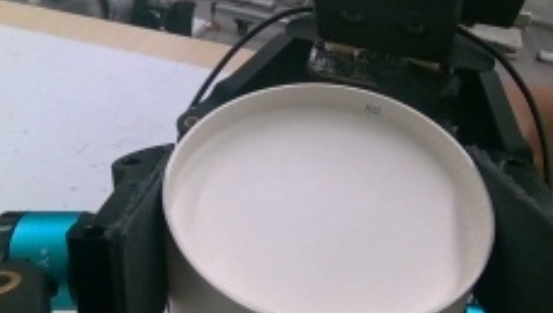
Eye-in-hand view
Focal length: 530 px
The cup at (326, 241) is at a depth of 8.7 cm.
In the real scene, the cup at (326, 241) and pixel (360, 260) are separated by 0.6 cm, point to point.
For pixel (255, 258) versus pixel (23, 95), the deeper object is pixel (23, 95).
The z-distance from the camera to pixel (360, 260) is 8.5 cm.
As the crow flies, pixel (209, 195) to pixel (27, 115) is 36.7 cm.
Pixel (209, 195) lies at roughly 9.2 cm from the camera.
Checking pixel (202, 183) against pixel (27, 115), the farther from the camera turns out to be pixel (27, 115).
The distance from the camera to pixel (231, 205) is 9.1 cm.
